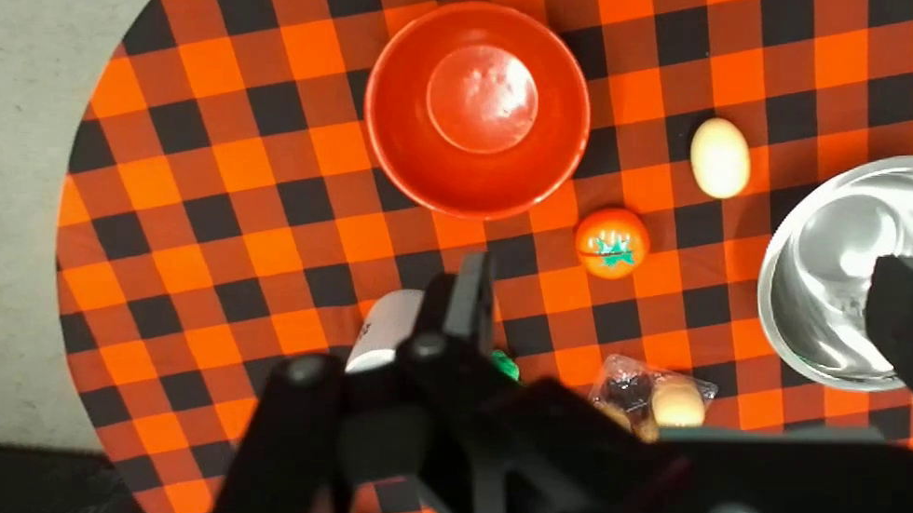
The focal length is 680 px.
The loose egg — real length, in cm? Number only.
6.4

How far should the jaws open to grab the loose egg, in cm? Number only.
4.4

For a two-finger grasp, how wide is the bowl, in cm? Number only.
16.4

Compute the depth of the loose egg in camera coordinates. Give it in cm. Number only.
51.9

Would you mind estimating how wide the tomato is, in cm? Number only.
5.9

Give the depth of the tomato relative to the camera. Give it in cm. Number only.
54.8

